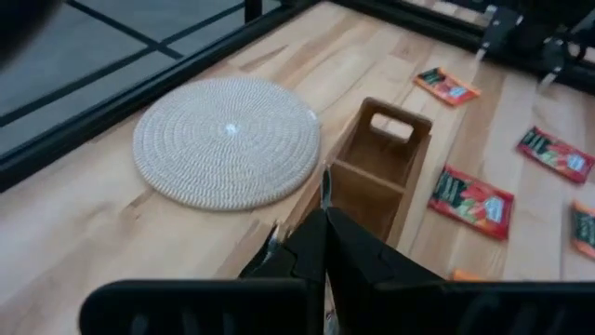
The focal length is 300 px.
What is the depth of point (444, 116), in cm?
38.9
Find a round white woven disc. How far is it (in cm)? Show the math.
Pixel: (226, 144)
Endpoints: (133, 143), (319, 143)
Span in pixels = 319 - 133 = 186 px
Real span: about 19.0 cm
Distance from the camera = focal length * real span / span in pixels = 300 * 19.0 / 186 = 30.6 cm
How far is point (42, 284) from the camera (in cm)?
21.7
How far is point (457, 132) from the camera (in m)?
0.371
